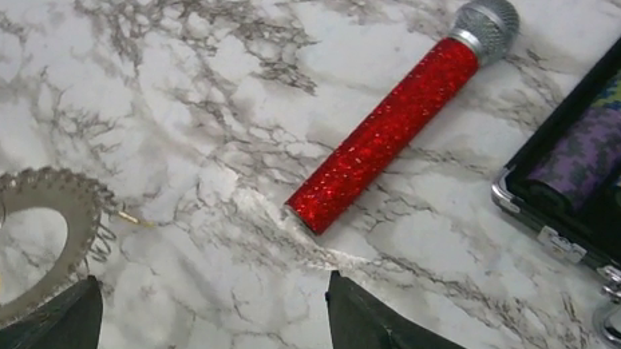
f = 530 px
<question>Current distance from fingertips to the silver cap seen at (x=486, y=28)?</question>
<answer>Roughly 35.2 cm.</answer>
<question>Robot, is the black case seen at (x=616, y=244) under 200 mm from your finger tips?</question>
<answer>Nope.</answer>
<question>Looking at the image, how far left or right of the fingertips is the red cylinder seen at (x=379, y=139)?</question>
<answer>Right by 11.9 cm.</answer>
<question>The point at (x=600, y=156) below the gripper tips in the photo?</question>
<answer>Nope.</answer>
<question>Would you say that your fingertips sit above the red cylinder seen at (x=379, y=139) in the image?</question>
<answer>Nope.</answer>
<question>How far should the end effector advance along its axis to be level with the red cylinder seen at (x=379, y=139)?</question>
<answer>Roughly 22.6 cm.</answer>
